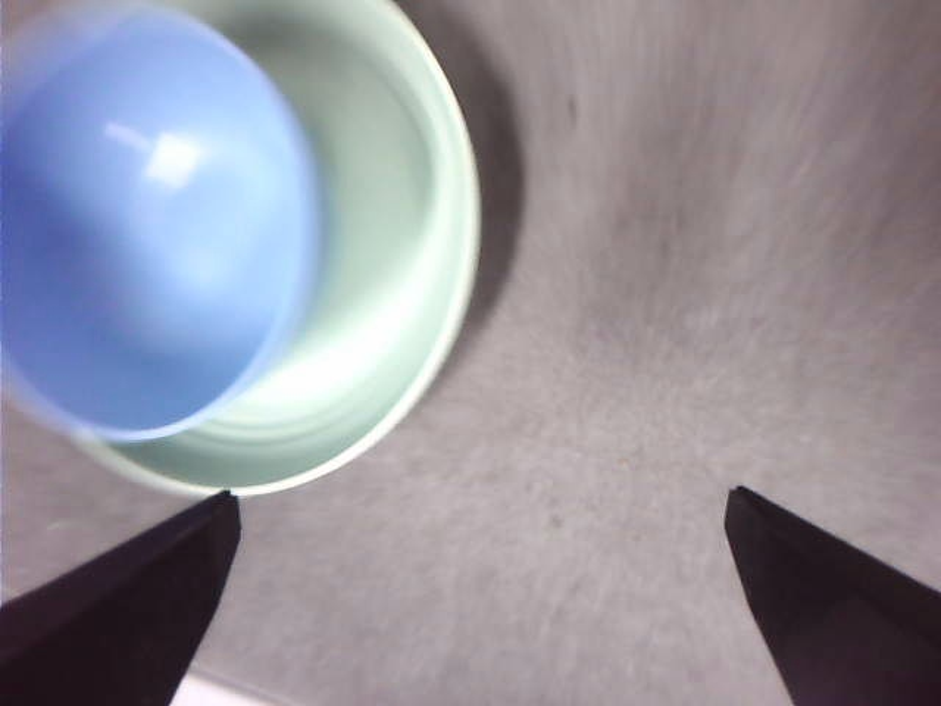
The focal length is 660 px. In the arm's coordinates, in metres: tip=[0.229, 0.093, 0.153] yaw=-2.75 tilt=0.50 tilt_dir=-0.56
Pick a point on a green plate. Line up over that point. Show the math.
Green plate: at (399, 250)
Where the gripper would land: (585, 441)
Gap right in the image ≈ -0.073 m
Gap up in the image ≈ 0.074 m
Image right, in the arm's axes = (cos(yaw), sin(yaw)) = (cos(-2.75), sin(-2.75)) = (-0.924, -0.382)
Image up, in the arm's axes = (-sin(yaw), cos(yaw)) = (0.382, -0.924)
Move = gap right × image right + gap up × image up = -0.073 × (-0.924, -0.382) + 0.074 × (0.382, -0.924) = (0.096, -0.040) m
New position = tip + move = (0.229, 0.093) + (0.096, -0.040) = (0.325, 0.053) m
Distance to move = √(0.096² + (-0.040)²) = 0.104 m
Lined up before the move (within 0.02 m)? 0.104 ≥ 0.02, so no
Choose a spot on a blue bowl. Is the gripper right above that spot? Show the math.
Blue bowl: at (140, 221)
Where the gripper would land: (585, 441)
Gap right in the image ≈ -0.179 m
Gap up in the image ≈ 0.085 m
Image right, in the arm's axes = (cos(yaw), sin(yaw)) = (cos(-2.75), sin(-2.75)) = (-0.924, -0.382)
Image up, in the arm's axes = (-sin(yaw), cos(yaw)) = (0.382, -0.924)
Move = gap right × image right + gap up × image up = -0.179 × (-0.924, -0.382) + 0.085 × (0.382, -0.924) = (0.198, -0.010) m
New position = tip + move = (0.229, 0.093) + (0.198, -0.010) = (0.427, 0.083) m
Distance to move = √(0.198² + (-0.010)²) = 0.198 m
Lined up (within 0.02 m)? 0.198 ≥ 0.02, so no
